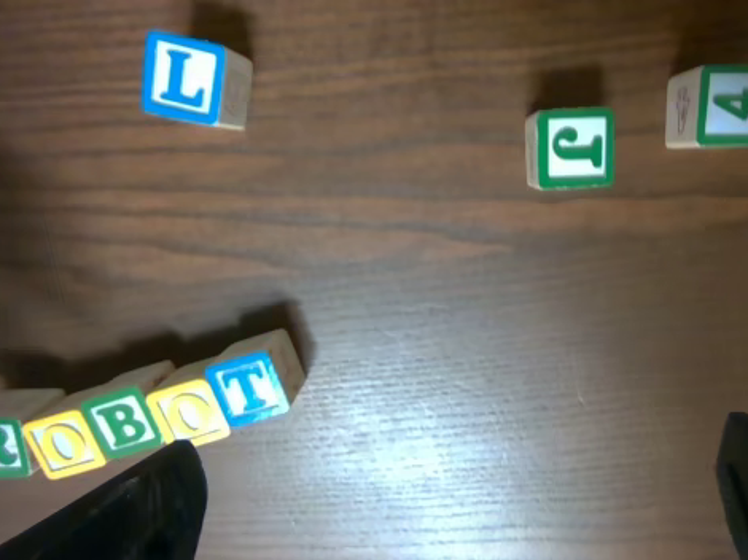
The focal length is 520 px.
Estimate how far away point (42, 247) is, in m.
0.242
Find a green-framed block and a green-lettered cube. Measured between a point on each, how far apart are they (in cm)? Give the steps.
Green-framed block: pixel (116, 412), depth ≈ 22.2 cm
Green-lettered cube: pixel (721, 96), depth ≈ 19.8 cm
Offset in the image plane ≈ 28.0 cm
Depth offset = 22.2 - 19.8 = 2.4 cm
Straight-line distance = sqrt(offset in the image plane^2 + depth offset^2) = sqrt(28.0^2 + 2.4^2) = 28.1 cm
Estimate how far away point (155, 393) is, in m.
0.219
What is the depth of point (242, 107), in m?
0.222
